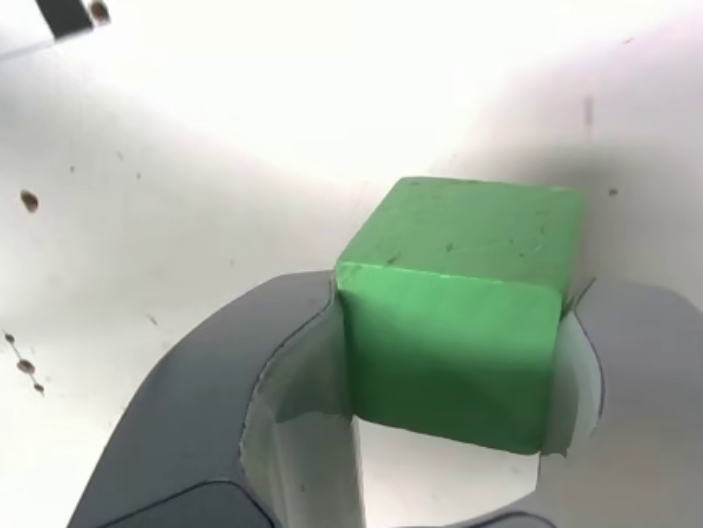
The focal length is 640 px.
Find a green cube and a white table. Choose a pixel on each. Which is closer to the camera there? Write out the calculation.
Green cube: at (458, 312), depth: about 10.7 cm
White table: at (317, 93), depth: about 24.7 cm
Comparison: 10.7 < 24.7
Answer: green cube
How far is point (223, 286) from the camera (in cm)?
31.2
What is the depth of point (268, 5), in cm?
23.2
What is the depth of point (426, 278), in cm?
10.6
